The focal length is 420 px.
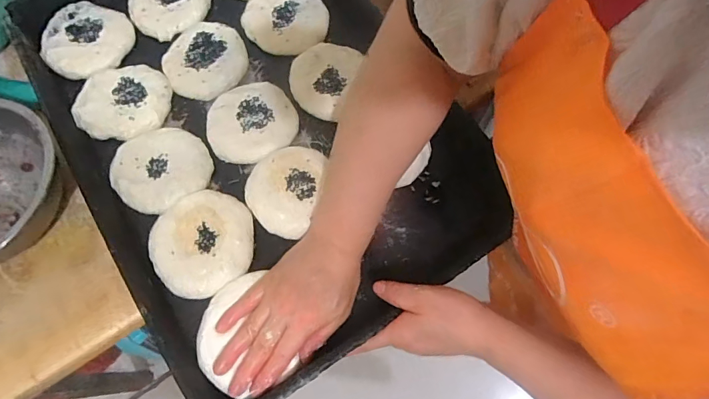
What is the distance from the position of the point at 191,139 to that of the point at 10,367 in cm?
29.5

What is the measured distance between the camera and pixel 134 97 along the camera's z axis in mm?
520

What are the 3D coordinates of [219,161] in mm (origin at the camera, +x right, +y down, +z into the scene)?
(-164, -47, 515)

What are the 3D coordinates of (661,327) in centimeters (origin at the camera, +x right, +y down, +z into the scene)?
(16.7, 7.0, 23.0)

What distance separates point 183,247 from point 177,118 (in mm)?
183

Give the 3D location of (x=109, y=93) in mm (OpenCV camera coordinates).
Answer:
(-303, -131, 524)

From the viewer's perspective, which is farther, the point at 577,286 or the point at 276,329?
the point at 276,329

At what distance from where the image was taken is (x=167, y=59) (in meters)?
0.55

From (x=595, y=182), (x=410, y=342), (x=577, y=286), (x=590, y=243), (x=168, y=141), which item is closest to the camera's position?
(x=595, y=182)

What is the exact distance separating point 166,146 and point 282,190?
15.3 cm

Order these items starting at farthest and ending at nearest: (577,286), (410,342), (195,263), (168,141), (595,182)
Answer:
(168,141), (195,263), (410,342), (577,286), (595,182)

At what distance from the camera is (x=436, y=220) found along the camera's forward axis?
484 mm

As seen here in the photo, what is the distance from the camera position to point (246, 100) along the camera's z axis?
52.2 cm

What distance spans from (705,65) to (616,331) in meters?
0.16

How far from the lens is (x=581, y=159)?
0.23 m

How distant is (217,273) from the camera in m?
0.44

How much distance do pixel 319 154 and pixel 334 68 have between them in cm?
12.0

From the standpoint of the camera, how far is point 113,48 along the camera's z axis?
55.2cm

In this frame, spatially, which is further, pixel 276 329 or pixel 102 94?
pixel 102 94

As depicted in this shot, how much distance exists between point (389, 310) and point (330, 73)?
30.2 centimetres

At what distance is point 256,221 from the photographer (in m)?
0.48

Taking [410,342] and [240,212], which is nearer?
[410,342]

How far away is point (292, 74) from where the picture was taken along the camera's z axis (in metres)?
0.53
